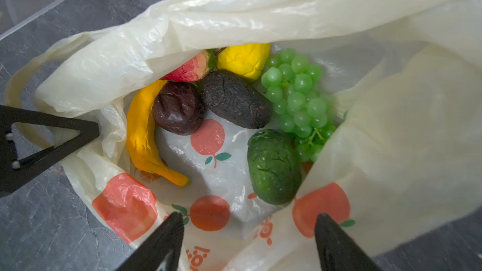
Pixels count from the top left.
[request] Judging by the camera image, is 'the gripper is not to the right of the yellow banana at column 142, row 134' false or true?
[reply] False.
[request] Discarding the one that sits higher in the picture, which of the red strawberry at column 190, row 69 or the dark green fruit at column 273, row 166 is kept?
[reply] The dark green fruit.
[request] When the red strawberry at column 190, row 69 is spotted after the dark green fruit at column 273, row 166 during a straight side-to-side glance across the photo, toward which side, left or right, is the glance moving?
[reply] Left.
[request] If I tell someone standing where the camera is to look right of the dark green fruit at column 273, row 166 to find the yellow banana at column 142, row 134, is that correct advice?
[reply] No.
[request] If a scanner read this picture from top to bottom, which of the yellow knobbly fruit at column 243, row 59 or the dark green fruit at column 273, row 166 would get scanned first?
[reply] The yellow knobbly fruit.
